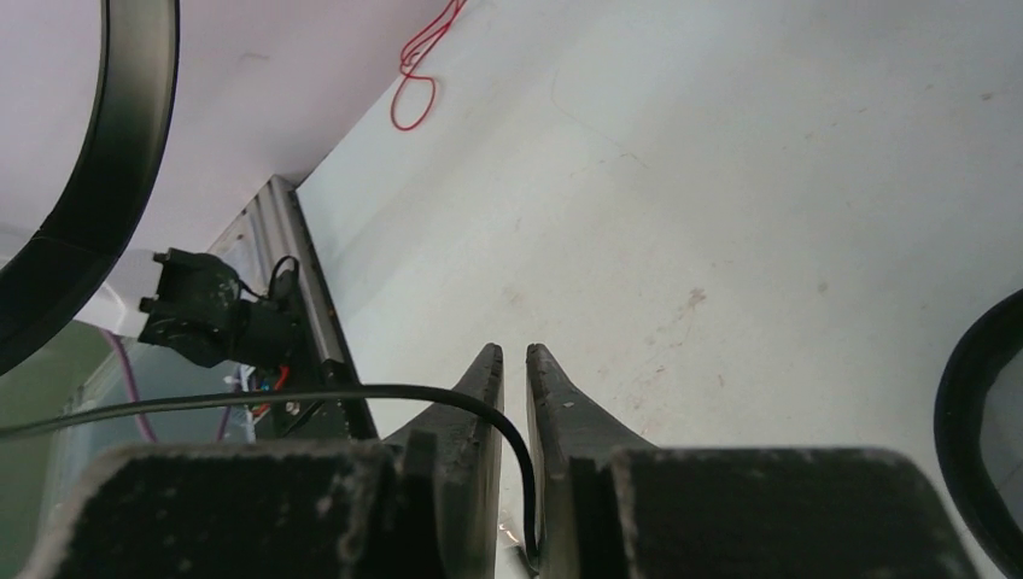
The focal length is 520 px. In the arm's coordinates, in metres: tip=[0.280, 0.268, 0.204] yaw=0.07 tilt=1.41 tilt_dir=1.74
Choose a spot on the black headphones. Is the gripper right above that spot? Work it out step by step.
Black headphones: pixel (54, 274)
Spot straight below the gripper: (702, 459)
Error right in the picture ≈ -0.143 m
Error up in the picture ≈ 0.036 m
Picture right, in the arm's axes = (cos(yaw), sin(yaw)) = (cos(0.07), sin(0.07)) = (0.998, 0.070)
Picture up, in the arm's axes = (-sin(yaw), cos(yaw)) = (-0.070, 0.998)
Move = error right × picture right + error up × picture up = -0.143 × (0.998, 0.070) + 0.036 × (-0.070, 0.998) = (-0.145, 0.026) m
New position = tip + move = (0.280, 0.268) + (-0.145, 0.026) = (0.135, 0.294) m
Distance to move = √((-0.145)² + 0.026²) = 0.147 m
Lined up (within 0.02 m)? 0.147 ≥ 0.02, so no
